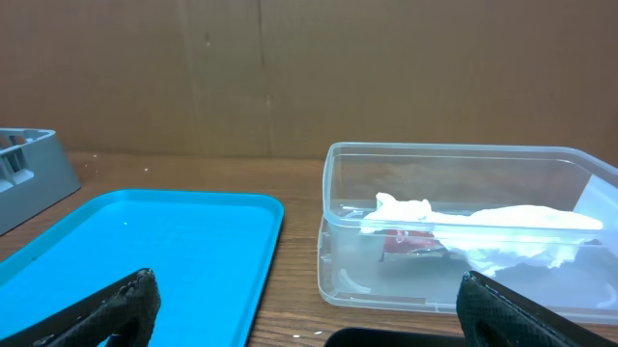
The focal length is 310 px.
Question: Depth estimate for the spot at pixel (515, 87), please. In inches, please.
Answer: The estimated depth of the spot at pixel (515, 87) from the camera is 21 inches.

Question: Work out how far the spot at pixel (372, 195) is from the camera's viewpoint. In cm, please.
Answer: The spot at pixel (372, 195) sits 46 centimeters from the camera.

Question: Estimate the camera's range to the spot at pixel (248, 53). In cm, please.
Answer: The distance between the lens and the spot at pixel (248, 53) is 57 centimeters.

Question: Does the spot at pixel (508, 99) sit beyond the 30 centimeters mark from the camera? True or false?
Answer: true

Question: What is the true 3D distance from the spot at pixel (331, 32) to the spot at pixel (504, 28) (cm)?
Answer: The direct distance between the spot at pixel (331, 32) and the spot at pixel (504, 28) works out to 28 centimeters.

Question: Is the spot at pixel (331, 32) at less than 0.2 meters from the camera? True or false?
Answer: false

